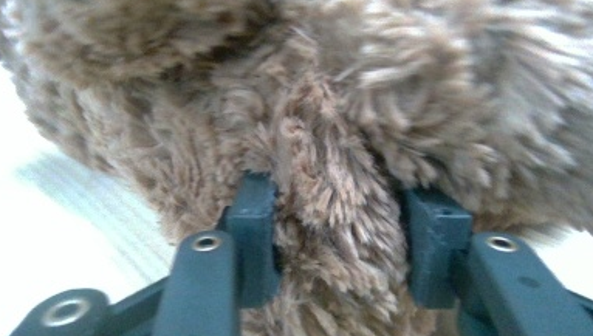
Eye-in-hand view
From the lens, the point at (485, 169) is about 7.8 centimetres away.
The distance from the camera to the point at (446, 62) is 7.2 centimetres.
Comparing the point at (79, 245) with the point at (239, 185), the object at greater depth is the point at (79, 245).
